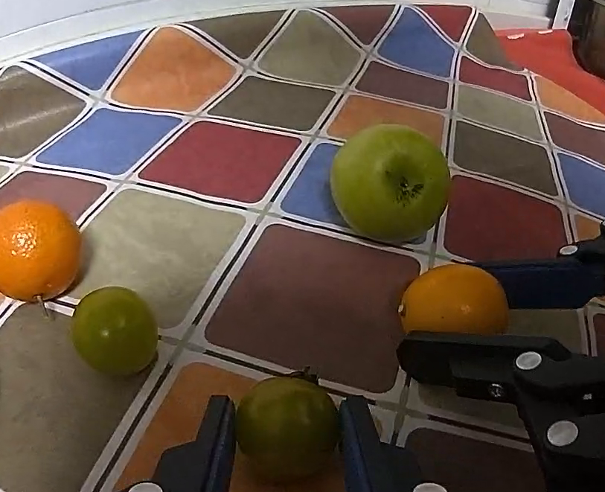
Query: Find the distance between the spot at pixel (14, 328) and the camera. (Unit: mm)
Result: Approximately 147 mm.
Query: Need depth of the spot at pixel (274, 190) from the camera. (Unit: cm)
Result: Approximately 21.8 cm.
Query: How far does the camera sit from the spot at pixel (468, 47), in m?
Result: Approximately 0.408 m.
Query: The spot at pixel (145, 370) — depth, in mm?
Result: Approximately 141 mm.
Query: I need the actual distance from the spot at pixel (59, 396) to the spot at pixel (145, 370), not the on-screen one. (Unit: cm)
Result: Approximately 3.1 cm.
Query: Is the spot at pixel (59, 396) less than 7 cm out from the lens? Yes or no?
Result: No.
